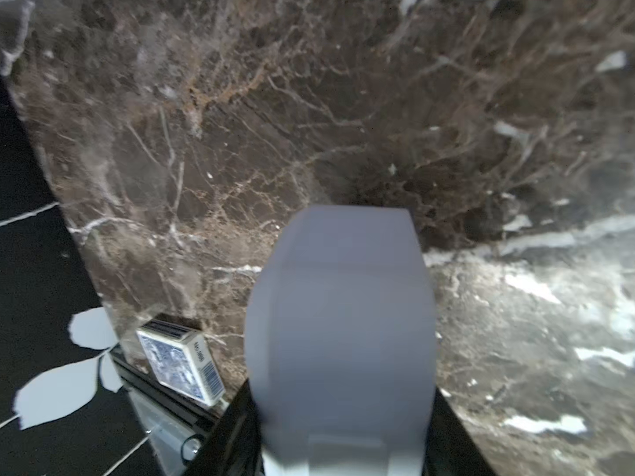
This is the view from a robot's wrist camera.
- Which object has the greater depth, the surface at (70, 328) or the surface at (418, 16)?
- The surface at (70, 328) is farther.
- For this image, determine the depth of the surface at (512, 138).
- 9.6 centimetres, roughly.
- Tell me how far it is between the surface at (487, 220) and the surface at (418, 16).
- I'd say 7.3 centimetres.
